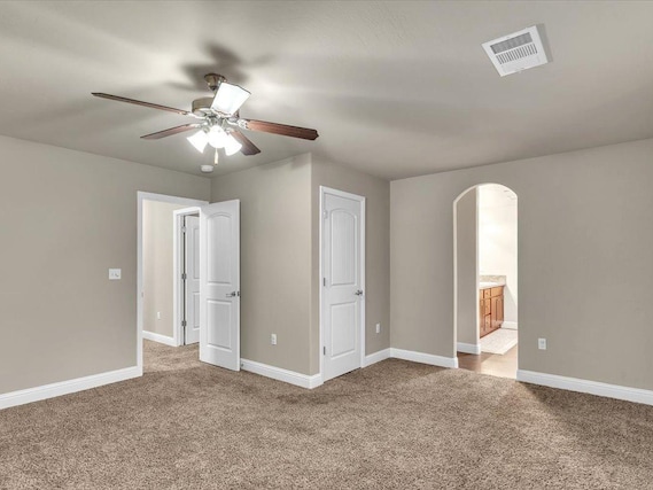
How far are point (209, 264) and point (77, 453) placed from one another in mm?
2612

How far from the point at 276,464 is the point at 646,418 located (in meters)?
2.95

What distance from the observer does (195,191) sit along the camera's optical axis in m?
5.13

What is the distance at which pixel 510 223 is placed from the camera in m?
7.75

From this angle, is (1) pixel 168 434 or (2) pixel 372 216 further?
(2) pixel 372 216

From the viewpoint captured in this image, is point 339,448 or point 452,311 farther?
point 452,311

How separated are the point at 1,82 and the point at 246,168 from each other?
8.07 feet

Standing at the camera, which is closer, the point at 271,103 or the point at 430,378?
the point at 271,103

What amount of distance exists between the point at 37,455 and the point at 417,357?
3835 millimetres

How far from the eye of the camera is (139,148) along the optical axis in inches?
156

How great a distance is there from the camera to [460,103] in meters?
2.75

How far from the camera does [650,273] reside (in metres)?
3.47

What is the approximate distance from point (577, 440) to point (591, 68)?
2477 mm

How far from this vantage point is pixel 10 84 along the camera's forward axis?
8.37 feet

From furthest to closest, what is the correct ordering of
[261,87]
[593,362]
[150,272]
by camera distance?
[150,272] → [593,362] → [261,87]

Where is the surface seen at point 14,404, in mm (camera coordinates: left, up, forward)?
(2735, -1400, 3640)

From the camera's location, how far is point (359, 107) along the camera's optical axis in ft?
9.33

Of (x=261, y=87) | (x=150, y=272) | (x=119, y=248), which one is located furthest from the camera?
(x=150, y=272)

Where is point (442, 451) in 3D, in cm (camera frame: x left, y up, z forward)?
(-78, -139, 267)

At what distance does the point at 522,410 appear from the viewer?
336cm

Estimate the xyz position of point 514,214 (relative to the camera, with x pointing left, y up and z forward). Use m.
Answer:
(-3.68, 0.61, 7.71)

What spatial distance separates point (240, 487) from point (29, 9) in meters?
2.58

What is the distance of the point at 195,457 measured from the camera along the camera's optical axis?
8.75ft
